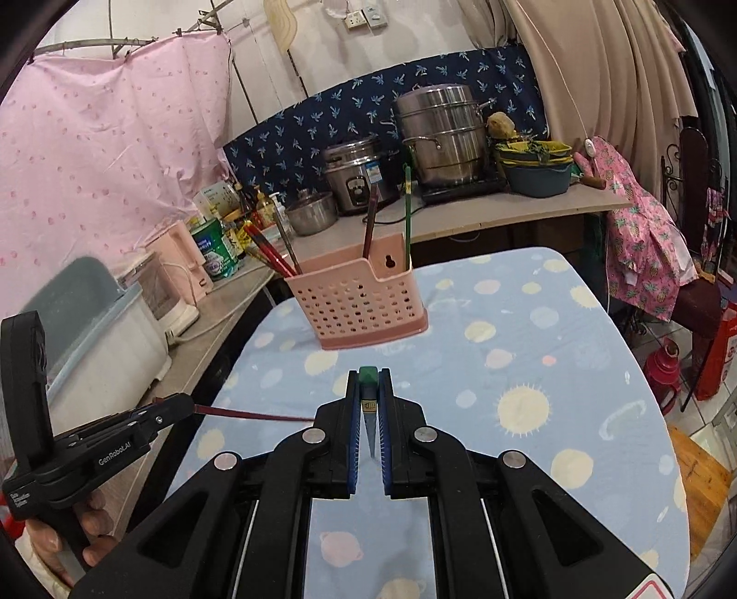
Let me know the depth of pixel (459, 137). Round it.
69 centimeters, roughly.

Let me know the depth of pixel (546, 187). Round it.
63 centimeters, roughly.

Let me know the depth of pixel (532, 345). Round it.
33 centimeters, roughly.

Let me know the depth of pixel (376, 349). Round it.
44 centimeters, roughly.

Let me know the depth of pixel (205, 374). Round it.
51 centimeters, roughly.

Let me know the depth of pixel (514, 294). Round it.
43 centimeters, roughly.

